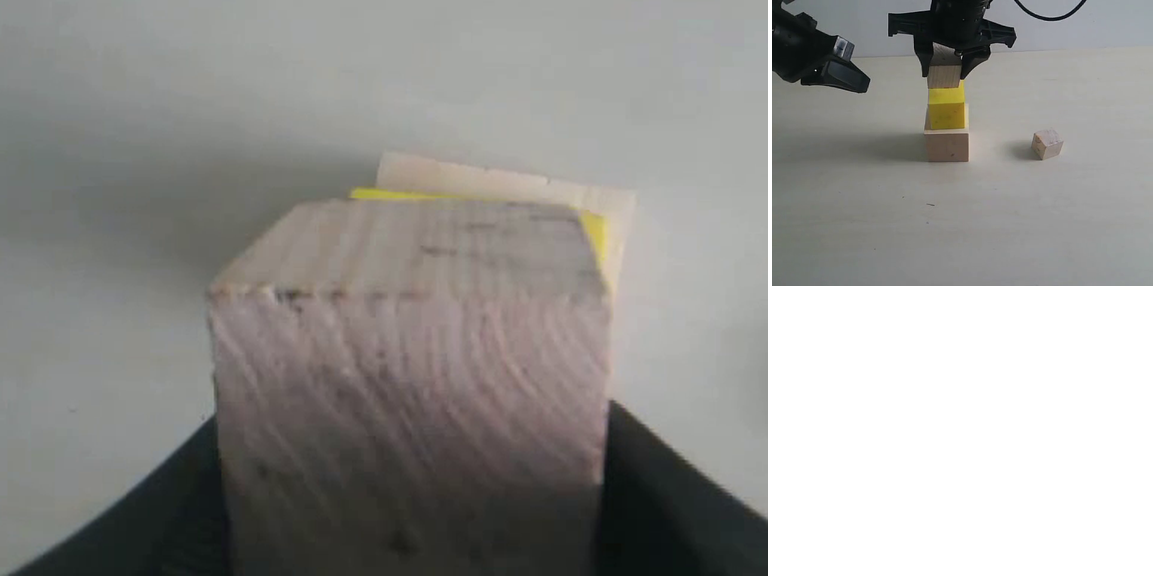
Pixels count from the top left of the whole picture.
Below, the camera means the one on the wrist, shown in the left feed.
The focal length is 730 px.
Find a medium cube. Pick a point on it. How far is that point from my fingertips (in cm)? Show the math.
Where the fingertips would meet: pixel (418, 458), depth: about 12.0 cm
Medium cube: pixel (412, 417), depth: about 9.0 cm
Ahead = object depth - fingertip depth = 9.0 - 12.0 = -3.0 cm
Right of the fingertips: about -0.1 cm
Down from the fingertips: about -1.4 cm
Total distance = sqrt(ahead^2 + right^2 + down^2) = sqrt((-3.0)^2 + (-0.1)^2 + (-1.4)^2) = 3.3 cm
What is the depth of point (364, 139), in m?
0.309
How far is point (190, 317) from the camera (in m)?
0.332
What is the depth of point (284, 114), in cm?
31.6
